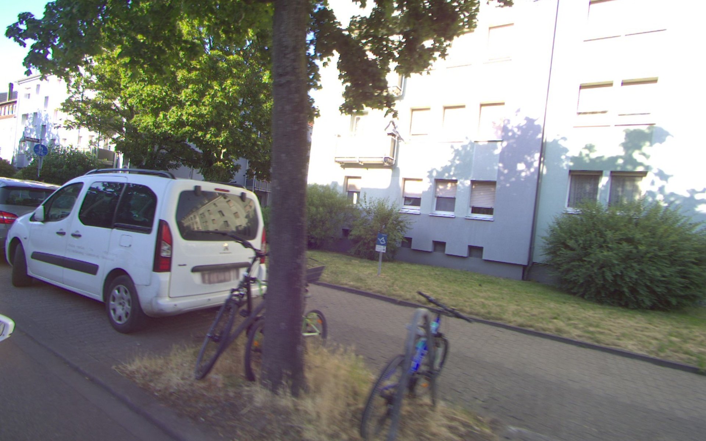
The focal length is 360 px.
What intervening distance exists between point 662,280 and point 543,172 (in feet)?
17.9

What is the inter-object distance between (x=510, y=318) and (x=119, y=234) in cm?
606

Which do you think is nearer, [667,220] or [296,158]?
[296,158]

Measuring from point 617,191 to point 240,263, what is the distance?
1218cm

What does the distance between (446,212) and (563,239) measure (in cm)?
476

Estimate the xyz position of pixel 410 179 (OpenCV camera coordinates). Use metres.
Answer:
(2.29, -1.99, 14.73)

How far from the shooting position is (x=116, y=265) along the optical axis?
408cm

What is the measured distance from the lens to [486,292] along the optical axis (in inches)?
341

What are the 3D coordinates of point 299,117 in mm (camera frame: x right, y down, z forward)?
(-449, -898, 2983)

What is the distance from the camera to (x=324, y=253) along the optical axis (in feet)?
44.4

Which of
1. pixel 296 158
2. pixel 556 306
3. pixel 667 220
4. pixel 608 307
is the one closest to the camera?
pixel 296 158

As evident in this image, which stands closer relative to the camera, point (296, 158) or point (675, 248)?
point (296, 158)

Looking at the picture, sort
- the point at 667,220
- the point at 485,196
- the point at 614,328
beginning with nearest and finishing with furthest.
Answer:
the point at 614,328 < the point at 667,220 < the point at 485,196

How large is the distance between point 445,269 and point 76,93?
21.9 metres

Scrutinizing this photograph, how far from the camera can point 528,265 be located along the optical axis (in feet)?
40.7

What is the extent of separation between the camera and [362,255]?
12840 millimetres

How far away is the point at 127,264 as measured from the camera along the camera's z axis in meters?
3.98

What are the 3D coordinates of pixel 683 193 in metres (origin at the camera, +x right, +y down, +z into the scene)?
(9.48, -1.01, 10.45)

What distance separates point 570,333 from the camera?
5.90 metres

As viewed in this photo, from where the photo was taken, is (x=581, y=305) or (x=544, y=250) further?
(x=544, y=250)

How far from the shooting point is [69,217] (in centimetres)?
468

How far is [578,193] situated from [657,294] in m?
4.59

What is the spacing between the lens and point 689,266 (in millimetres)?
8242
